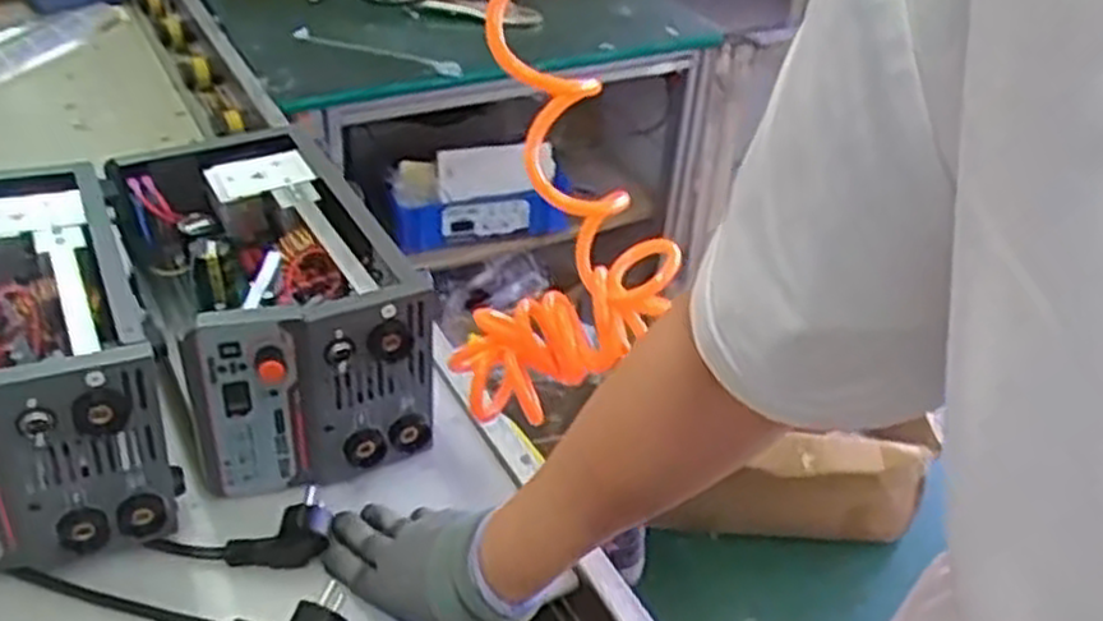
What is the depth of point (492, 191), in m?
1.584
